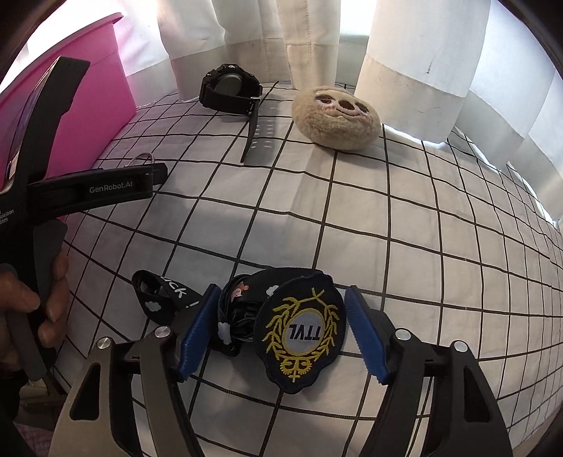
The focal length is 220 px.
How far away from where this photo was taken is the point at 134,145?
202mm

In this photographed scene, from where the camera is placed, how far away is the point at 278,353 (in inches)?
3.32

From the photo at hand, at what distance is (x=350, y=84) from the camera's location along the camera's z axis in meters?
0.244

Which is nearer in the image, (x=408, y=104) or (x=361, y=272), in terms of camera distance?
(x=361, y=272)

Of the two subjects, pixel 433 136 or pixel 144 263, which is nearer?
pixel 144 263

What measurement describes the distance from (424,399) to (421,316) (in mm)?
57

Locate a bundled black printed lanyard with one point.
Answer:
[197, 299]

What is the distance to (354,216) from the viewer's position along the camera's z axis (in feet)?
0.470

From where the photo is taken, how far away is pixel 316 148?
0.567 ft

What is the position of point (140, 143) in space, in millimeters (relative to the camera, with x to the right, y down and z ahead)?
(-170, -116, 203)

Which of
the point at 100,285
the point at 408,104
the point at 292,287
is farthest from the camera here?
the point at 408,104

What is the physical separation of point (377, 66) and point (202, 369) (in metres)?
0.275

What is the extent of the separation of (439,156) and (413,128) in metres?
0.046

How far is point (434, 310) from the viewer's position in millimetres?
111

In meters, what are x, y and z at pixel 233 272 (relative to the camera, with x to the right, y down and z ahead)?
(-0.029, 0.020, 0.128)

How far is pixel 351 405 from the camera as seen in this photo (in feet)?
0.295

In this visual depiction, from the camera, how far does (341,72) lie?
23.0 cm

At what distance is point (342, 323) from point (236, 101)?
21.0cm
